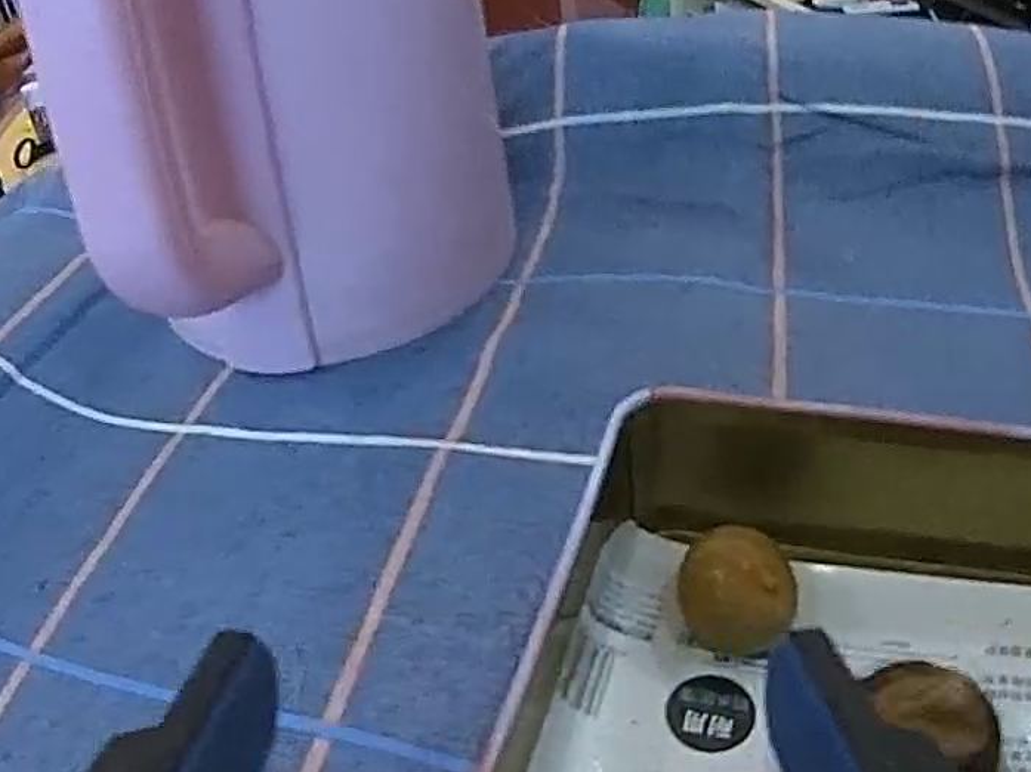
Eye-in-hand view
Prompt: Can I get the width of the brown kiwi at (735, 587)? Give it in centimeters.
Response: Roughly 2.5 cm

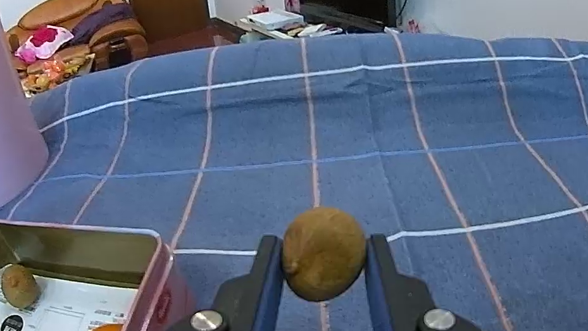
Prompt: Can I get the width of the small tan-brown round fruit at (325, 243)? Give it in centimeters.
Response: Roughly 2.4 cm

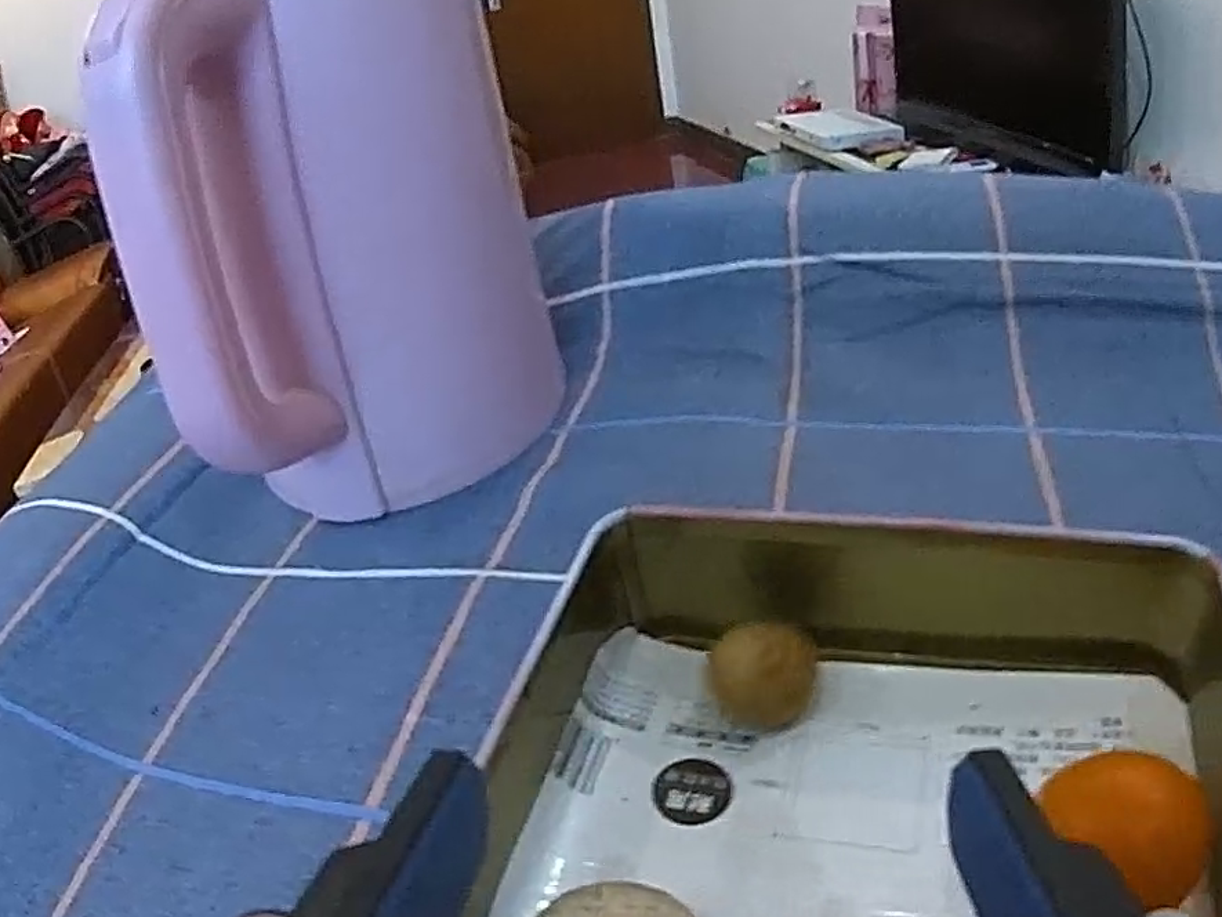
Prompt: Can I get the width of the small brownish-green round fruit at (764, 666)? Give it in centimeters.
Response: Roughly 2.5 cm

